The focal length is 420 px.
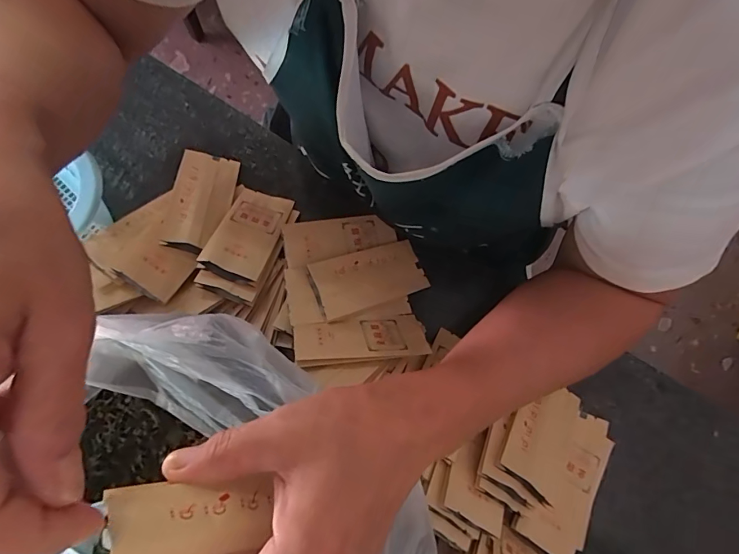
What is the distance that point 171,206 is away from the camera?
1.238ft

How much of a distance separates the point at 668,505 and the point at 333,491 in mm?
364

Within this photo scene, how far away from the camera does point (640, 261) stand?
27.4 centimetres

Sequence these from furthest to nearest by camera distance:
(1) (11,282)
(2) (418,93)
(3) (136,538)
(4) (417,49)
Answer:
(2) (418,93) > (4) (417,49) > (3) (136,538) > (1) (11,282)

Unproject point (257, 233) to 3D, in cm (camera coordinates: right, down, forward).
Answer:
(-10.2, -3.9, 38.3)

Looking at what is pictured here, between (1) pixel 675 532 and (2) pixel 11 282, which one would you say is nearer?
(2) pixel 11 282

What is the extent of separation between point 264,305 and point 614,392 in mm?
331

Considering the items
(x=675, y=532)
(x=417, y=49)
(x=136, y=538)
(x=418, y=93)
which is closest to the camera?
(x=136, y=538)

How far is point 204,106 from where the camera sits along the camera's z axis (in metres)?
0.443

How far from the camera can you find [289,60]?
0.273 m

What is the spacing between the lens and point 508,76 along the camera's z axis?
0.209m

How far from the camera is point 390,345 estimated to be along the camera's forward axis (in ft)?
1.132

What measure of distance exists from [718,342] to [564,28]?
55.59 inches

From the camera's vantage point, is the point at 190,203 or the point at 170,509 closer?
the point at 170,509

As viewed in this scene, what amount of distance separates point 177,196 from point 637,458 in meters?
0.480

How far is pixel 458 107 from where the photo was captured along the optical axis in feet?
0.752

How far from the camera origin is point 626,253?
27.7cm

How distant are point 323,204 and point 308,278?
0.089 meters

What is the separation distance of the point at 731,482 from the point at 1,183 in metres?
0.546

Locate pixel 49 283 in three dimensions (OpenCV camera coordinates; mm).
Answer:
(-104, 2, 137)

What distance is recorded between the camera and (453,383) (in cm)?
21.8

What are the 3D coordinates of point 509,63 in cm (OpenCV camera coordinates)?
(6.8, -10.4, 20.6)

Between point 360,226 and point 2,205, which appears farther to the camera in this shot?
point 360,226
